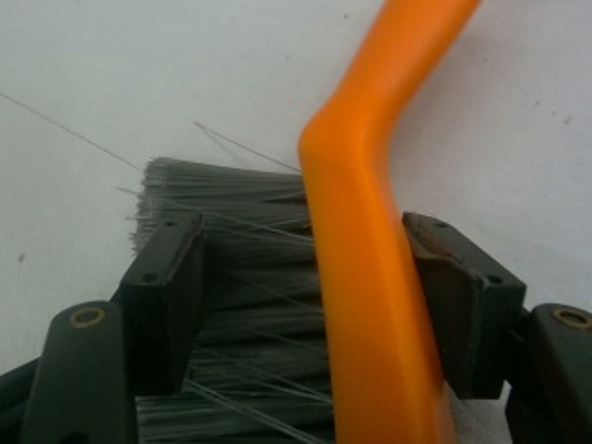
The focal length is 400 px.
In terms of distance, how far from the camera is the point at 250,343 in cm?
9.4

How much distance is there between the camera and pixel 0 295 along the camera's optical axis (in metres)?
0.127

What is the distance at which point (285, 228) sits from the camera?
0.100 meters

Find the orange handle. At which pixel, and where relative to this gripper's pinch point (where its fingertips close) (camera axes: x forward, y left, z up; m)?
[365,278], offset (-0.033, -0.013, -0.005)

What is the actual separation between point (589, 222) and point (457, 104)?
0.048m

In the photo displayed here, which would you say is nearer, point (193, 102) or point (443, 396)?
point (443, 396)

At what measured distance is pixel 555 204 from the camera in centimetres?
11.2

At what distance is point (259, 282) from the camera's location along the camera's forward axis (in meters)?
0.098

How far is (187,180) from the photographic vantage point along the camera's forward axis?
0.412 feet

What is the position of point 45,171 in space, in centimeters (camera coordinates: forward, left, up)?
(14.1, 9.2, 1.9)

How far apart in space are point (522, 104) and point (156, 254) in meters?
0.113

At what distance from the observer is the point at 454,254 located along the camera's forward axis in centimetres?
7.7

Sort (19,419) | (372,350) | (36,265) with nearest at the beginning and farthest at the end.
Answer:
(19,419) < (372,350) < (36,265)

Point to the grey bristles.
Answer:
(245, 278)

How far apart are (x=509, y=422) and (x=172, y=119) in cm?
12.8

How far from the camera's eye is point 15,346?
4.75 inches

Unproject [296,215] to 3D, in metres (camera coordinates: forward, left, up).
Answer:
(0.101, 0.000, 0.002)

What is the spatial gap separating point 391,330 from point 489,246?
5.1 cm

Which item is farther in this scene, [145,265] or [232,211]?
[232,211]
